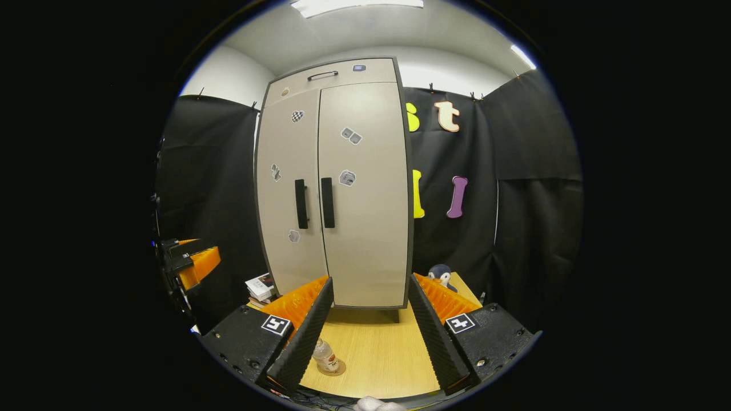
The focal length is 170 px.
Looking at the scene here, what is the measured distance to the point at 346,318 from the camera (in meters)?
0.598

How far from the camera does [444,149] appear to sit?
34.59 inches

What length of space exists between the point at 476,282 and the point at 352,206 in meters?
1.207

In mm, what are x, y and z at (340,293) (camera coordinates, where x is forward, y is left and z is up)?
(531, 88, -286)

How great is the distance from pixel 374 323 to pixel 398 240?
0.414 metres

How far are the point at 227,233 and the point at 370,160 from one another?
1.011 metres

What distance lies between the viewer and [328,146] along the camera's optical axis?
1.426ft

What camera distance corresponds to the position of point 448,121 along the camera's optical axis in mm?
824

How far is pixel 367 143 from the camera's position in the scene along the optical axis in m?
0.426

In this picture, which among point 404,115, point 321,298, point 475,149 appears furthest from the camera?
point 475,149

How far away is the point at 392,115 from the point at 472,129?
81.8 cm

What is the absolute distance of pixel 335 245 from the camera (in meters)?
0.488

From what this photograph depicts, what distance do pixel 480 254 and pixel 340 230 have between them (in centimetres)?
104.5

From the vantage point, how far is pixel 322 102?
40.5 centimetres

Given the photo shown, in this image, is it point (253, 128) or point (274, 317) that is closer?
point (274, 317)

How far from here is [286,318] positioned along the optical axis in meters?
0.077

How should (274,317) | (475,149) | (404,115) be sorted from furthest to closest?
(475,149) > (404,115) > (274,317)

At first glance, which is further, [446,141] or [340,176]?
[446,141]

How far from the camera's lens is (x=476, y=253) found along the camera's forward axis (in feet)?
3.254

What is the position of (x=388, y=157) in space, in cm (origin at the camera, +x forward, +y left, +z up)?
(43.2, -6.0, 18.6)

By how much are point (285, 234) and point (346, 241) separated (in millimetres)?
212

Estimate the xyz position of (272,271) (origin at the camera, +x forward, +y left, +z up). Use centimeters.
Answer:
(57.2, 36.4, -23.1)
